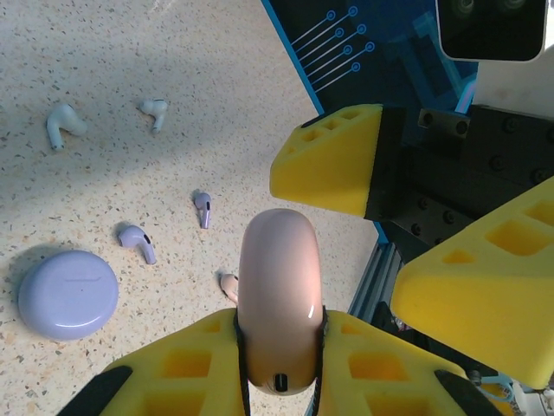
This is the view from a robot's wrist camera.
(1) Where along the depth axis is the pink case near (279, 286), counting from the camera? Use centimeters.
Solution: around 7.3 centimeters
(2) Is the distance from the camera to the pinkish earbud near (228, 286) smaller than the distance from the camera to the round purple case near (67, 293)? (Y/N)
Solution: N
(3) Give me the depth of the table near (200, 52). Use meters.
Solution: around 0.401 meters
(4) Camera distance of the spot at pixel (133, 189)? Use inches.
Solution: around 10.2 inches
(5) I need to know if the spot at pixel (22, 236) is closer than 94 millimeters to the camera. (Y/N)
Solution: N
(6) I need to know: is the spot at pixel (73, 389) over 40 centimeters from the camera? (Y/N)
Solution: N
